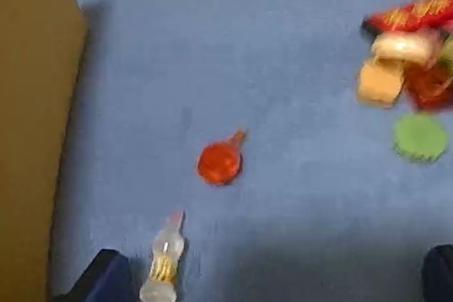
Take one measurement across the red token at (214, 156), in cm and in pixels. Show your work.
Actual span ≈ 1.5 cm
Opposite edges: (198, 155), (243, 159)
Span in the image = √((243 − 198)² + (159 − 155)²) = 45 px
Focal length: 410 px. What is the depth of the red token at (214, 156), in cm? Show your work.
Distance = focal length × actual span / span in the image = 410 × 1.5 / 45 = 13.7 cm
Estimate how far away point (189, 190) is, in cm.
13.8
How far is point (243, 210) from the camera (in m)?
0.13
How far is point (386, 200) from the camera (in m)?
0.13
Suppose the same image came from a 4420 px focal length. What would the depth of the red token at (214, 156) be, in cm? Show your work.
Distance = focal length × actual span / span in the image = 4420 × 1.5 / 45 = 147.3 cm
